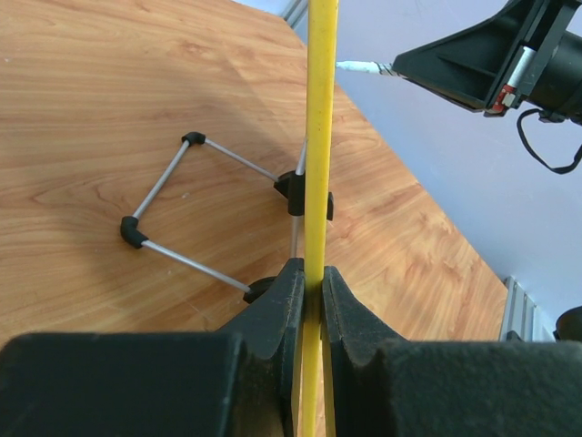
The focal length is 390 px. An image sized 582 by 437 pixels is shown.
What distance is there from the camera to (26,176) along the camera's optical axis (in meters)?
0.26

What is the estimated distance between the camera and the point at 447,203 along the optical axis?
30.94 inches

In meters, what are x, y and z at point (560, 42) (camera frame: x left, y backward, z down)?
(-0.197, -0.273, -0.128)

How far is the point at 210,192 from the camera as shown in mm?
360

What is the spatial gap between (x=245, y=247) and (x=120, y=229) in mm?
105

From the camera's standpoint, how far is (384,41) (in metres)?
0.78

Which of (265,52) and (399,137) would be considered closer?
(265,52)

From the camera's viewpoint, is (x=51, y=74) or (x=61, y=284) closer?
(x=61, y=284)

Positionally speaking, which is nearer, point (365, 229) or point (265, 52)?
point (365, 229)

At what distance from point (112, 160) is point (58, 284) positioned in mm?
114

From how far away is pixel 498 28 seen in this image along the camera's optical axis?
285mm

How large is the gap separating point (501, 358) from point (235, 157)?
1.297ft

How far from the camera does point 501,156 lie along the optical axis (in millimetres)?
713

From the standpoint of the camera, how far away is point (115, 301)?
0.25 m

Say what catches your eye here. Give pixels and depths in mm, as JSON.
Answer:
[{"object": "whiteboard", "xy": [320, 109], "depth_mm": 95}]

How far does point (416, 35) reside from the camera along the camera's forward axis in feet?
2.45

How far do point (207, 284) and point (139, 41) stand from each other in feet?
0.97

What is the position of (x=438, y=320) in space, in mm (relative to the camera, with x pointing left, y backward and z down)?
(-183, -473, 127)
